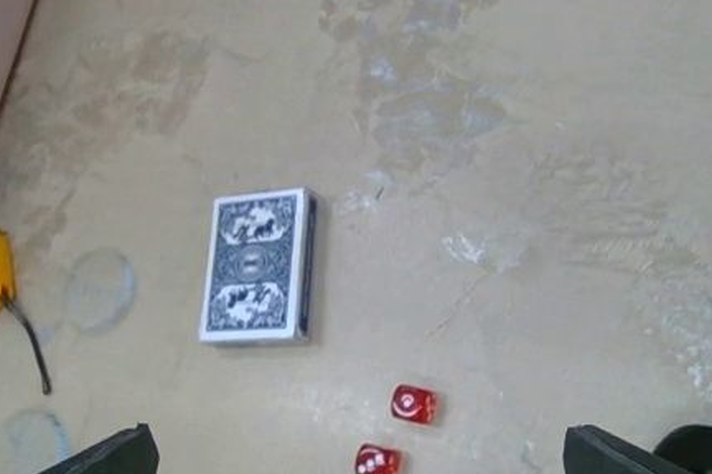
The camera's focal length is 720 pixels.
Q1. Ignoring left-right and up-down, how far ahead of the fingers along the tool axis is the red die seen at (379, 460) (millimetres)? No need to be exact.
A1. 116mm

Q2. Find the left/right offset of the red die seen at (379, 460) relative to the tips of the gripper. Give it in millimetres. No need to be exact.
A2. right 9mm

